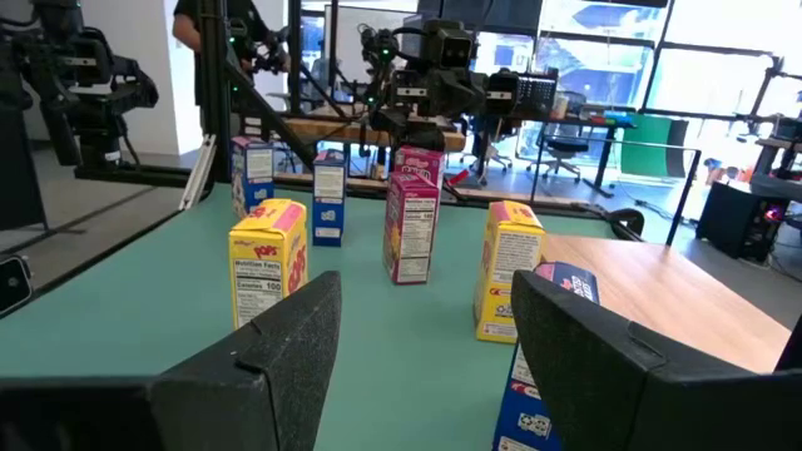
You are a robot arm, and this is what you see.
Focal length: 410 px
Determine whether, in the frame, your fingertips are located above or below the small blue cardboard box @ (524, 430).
Above.

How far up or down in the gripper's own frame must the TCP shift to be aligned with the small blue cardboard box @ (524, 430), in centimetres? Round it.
Down 15 centimetres.

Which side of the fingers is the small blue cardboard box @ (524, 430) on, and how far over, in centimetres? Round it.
Right 7 centimetres.

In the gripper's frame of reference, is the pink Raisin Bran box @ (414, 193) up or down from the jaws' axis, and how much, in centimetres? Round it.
Down 7 centimetres.

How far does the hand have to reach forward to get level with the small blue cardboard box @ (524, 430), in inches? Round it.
About 4 inches.

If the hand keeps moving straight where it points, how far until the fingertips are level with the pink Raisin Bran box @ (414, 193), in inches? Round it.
About 13 inches.

